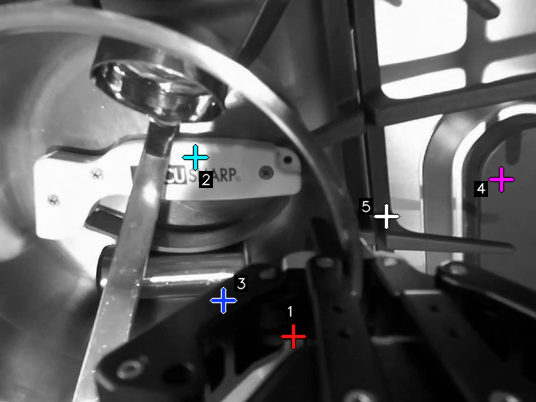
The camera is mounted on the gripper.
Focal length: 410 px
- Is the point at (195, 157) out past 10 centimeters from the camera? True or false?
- true
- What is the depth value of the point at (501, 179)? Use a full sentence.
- The range from the camera to the point at (501, 179) is 28.1 centimeters.
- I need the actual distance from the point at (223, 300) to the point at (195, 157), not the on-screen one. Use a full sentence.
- Measured point to point, the point at (223, 300) and the point at (195, 157) are 11.0 centimeters apart.
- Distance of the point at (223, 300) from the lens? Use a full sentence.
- By my estimate, the point at (223, 300) is 10.7 centimeters from the camera.
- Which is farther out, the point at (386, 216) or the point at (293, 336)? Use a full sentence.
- Looking at the point at (386, 216) and the point at (293, 336), the one further back is the point at (386, 216).
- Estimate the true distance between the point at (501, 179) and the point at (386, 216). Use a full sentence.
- The 3D distance between the point at (501, 179) and the point at (386, 216) comes to 8.6 centimeters.
